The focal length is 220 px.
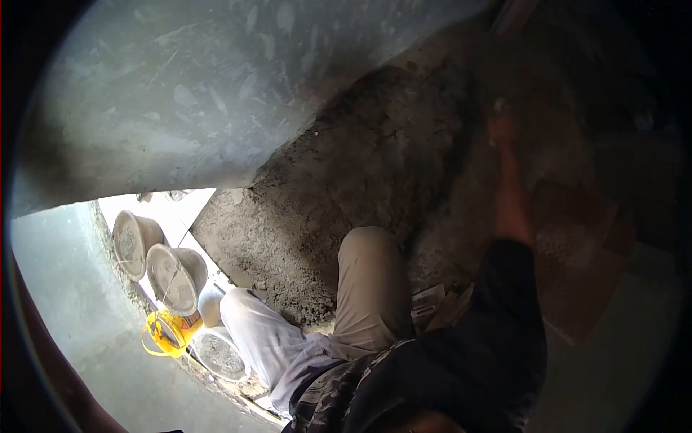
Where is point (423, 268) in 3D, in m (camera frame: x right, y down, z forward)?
(0.251, 0.150, 0.739)

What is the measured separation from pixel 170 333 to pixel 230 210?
24.72 inches

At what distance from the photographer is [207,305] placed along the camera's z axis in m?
0.723

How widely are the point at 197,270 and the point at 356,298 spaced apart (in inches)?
22.06

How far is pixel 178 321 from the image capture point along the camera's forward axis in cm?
56.7

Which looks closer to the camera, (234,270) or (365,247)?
(365,247)

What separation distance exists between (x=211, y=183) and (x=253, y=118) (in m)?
0.167

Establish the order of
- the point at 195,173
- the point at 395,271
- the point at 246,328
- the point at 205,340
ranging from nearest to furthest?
the point at 195,173
the point at 395,271
the point at 246,328
the point at 205,340

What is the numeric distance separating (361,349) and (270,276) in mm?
408

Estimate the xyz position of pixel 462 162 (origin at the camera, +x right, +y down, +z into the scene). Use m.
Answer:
(0.371, -0.214, 0.661)

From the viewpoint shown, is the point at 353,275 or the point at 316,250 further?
the point at 316,250

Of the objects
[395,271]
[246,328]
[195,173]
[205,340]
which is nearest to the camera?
[195,173]

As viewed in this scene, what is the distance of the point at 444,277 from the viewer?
739mm

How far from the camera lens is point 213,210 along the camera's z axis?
653mm

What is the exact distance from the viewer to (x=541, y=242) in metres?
0.510

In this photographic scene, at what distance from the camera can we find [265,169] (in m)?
0.602

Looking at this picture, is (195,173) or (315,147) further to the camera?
(315,147)

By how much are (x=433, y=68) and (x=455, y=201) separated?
489 millimetres

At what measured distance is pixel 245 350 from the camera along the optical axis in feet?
1.494

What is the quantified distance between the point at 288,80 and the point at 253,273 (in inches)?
23.73

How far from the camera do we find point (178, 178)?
275 millimetres

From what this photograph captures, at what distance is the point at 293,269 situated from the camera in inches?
27.12

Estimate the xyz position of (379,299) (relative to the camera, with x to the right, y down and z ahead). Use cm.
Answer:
(5.3, 14.1, 40.8)
